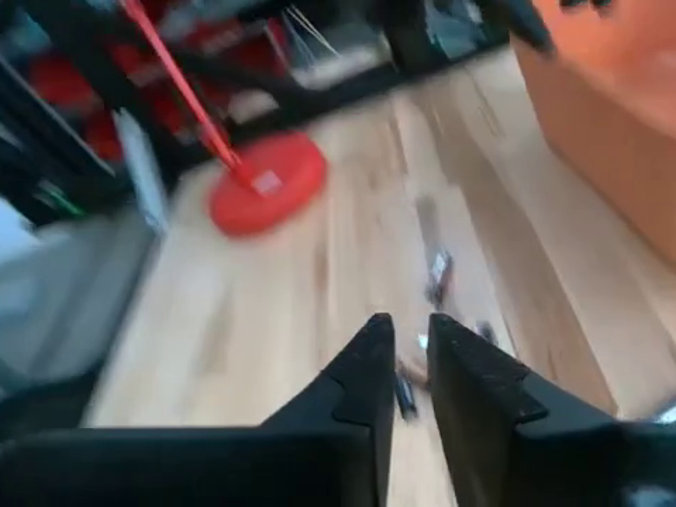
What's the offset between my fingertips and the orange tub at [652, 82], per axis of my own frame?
23.5 centimetres to the right, 5.8 centimetres up, 33.1 centimetres forward.
